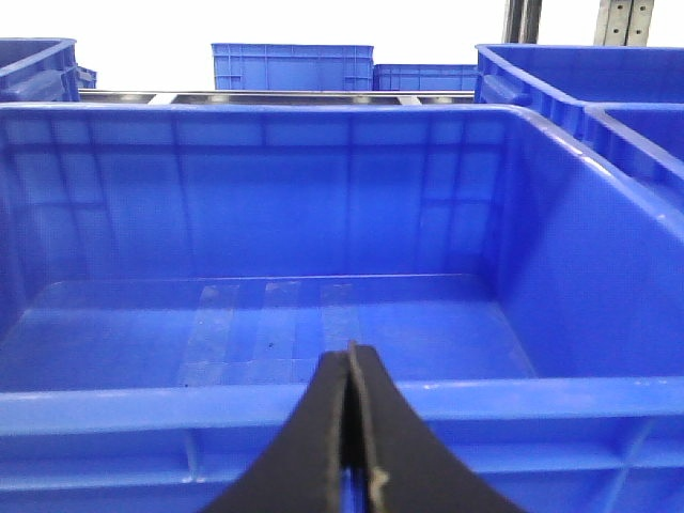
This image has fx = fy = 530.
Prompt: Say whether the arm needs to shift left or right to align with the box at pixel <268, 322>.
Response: Left

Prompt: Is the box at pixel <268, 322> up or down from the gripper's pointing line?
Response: Down

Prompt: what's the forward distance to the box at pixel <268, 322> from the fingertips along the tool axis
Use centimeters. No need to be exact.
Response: 29 centimeters

